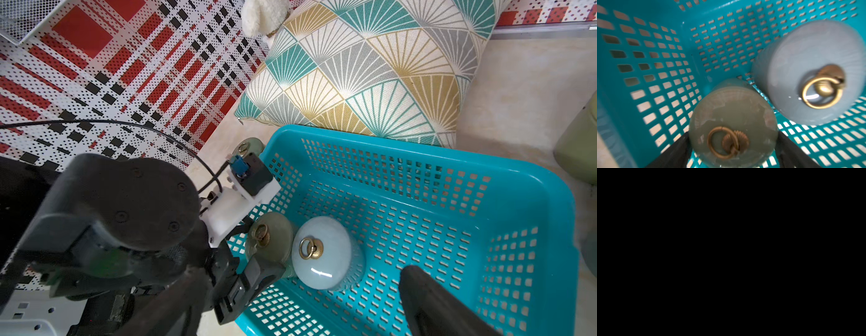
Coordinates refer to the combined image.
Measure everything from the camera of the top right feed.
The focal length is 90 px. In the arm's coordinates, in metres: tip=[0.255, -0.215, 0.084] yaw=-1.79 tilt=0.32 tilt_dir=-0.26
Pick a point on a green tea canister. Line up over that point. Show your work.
Green tea canister: pixel (732, 116)
Where the gripper would land: (732, 136)
Offset right in the image ≈ -0.001 m
Offset up in the image ≈ 0.028 m
Image right, in the arm's axes = (cos(yaw), sin(yaw)) = (cos(-1.79), sin(-1.79)) = (-0.217, -0.976)
Image up, in the arm's axes = (-sin(yaw), cos(yaw)) = (0.976, -0.217)
Move = offset right × image right + offset up × image up = -0.001 × (-0.217, -0.976) + 0.028 × (0.976, -0.217) = (0.028, -0.005) m
Target = tip + move = (0.255, -0.215) + (0.028, -0.005) = (0.283, -0.220) m
Distance to move = √(0.028² + (-0.005)²) = 0.028 m
Lined up already (within 0.02 m)? 0.028 ≥ 0.02, so no
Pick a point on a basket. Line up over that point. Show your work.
Basket: pixel (658, 47)
Where the gripper would land: (732, 136)
Offset right in the image ≈ -0.082 m
Offset up in the image ≈ 0.084 m
Image right, in the arm's axes = (cos(yaw), sin(yaw)) = (cos(-1.79), sin(-1.79)) = (-0.217, -0.976)
Image up, in the arm's axes = (-sin(yaw), cos(yaw)) = (0.976, -0.217)
Move = offset right × image right + offset up × image up = -0.082 × (-0.217, -0.976) + 0.084 × (0.976, -0.217) = (0.100, 0.062) m
Target = tip + move = (0.255, -0.215) + (0.100, 0.062) = (0.355, -0.153) m
Distance to move = √(0.100² + 0.062²) = 0.118 m
Lined up already (within 0.02 m)? 0.118 ≥ 0.02, so no
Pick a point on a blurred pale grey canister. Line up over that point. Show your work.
Blurred pale grey canister: pixel (807, 58)
Where the gripper would land: (732, 136)
Offset right in the image ≈ 0.054 m
Offset up in the image ≈ 0.070 m
Image right, in the arm's axes = (cos(yaw), sin(yaw)) = (cos(-1.79), sin(-1.79)) = (-0.217, -0.976)
Image up, in the arm's axes = (-sin(yaw), cos(yaw)) = (0.976, -0.217)
Move = offset right × image right + offset up × image up = 0.054 × (-0.217, -0.976) + 0.070 × (0.976, -0.217) = (0.057, -0.068) m
Target = tip + move = (0.255, -0.215) + (0.057, -0.068) = (0.312, -0.283) m
Distance to move = √(0.057² + (-0.068)²) = 0.089 m
Lined up already (within 0.02 m)? 0.089 ≥ 0.02, so no
